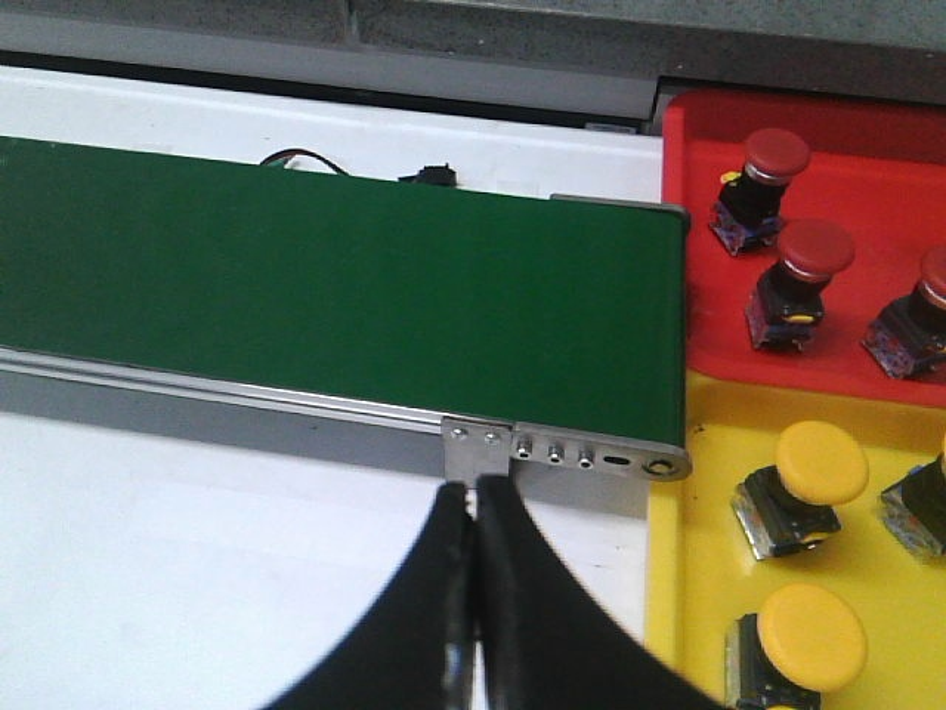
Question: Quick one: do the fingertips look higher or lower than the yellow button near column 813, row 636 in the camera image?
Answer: higher

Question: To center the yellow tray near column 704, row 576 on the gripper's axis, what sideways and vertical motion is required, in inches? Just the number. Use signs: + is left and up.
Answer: [-4.3, -6.3]

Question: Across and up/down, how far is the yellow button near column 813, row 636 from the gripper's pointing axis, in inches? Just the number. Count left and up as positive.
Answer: [-4.8, -4.9]

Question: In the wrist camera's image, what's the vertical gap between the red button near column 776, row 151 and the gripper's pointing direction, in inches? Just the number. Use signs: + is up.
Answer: 0.9

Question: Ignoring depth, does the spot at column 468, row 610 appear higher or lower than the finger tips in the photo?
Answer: lower

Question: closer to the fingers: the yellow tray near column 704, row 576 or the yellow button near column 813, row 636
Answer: yellow button

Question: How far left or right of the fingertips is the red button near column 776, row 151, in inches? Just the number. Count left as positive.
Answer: -6.7

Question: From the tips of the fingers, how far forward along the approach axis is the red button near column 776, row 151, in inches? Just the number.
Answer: 13.2

